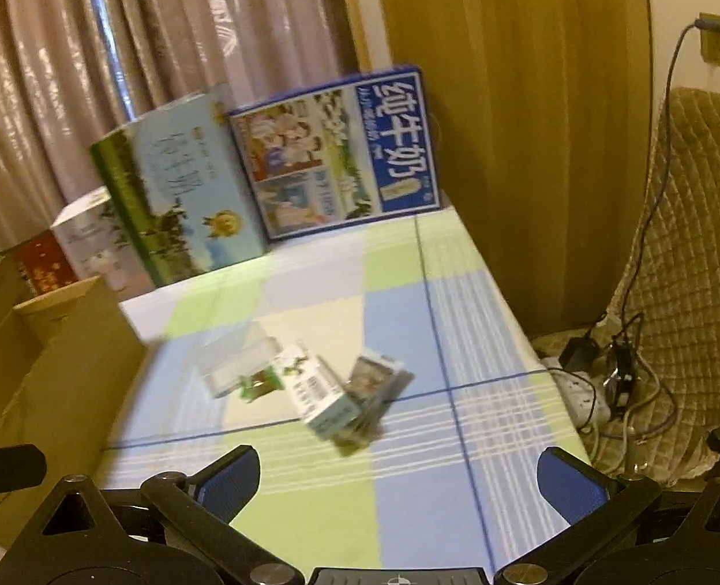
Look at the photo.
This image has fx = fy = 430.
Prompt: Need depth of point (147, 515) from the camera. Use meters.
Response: 0.072 meters

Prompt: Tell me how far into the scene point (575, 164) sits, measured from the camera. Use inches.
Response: 28.9 inches

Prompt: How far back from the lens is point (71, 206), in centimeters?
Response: 62.3 centimeters

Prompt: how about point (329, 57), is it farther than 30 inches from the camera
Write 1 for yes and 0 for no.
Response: 1

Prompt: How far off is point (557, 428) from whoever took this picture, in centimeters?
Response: 31.3 centimeters

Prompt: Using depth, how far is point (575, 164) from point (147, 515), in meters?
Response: 0.858 meters

